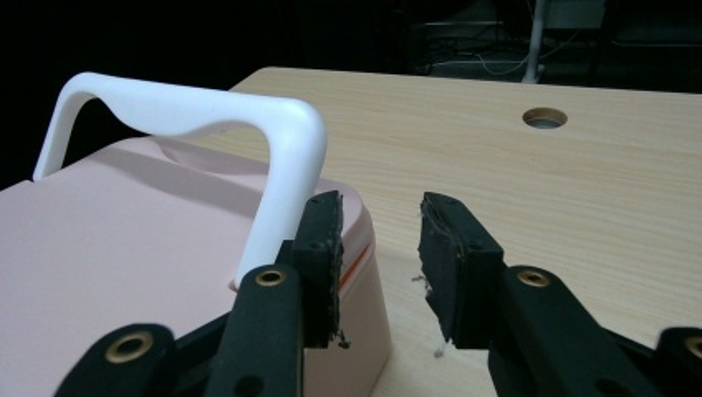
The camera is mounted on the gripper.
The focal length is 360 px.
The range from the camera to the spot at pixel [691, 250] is 28 cm.
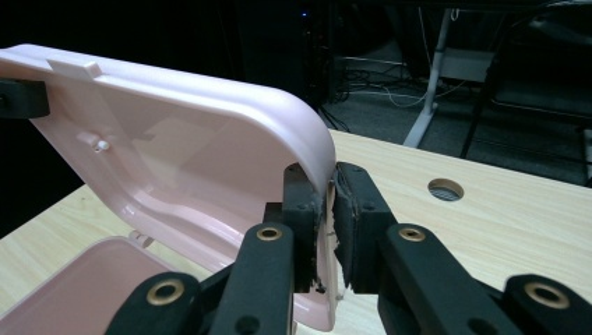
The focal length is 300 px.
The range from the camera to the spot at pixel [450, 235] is 38 cm.
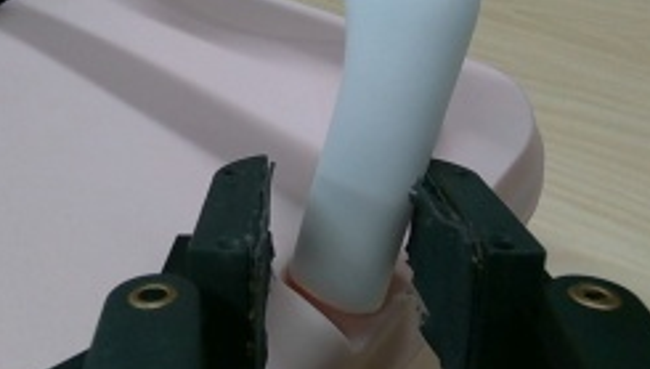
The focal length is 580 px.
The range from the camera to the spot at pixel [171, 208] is 15 cm.
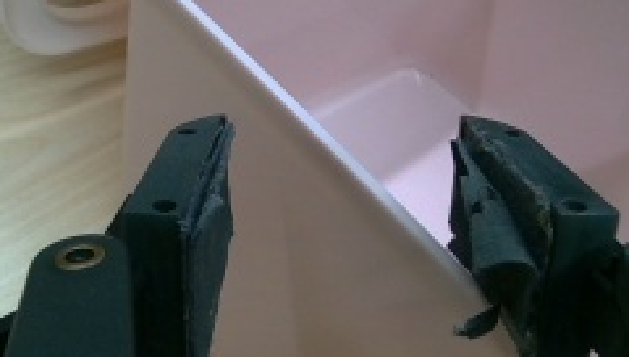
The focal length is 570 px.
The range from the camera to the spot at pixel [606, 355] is 7 cm.
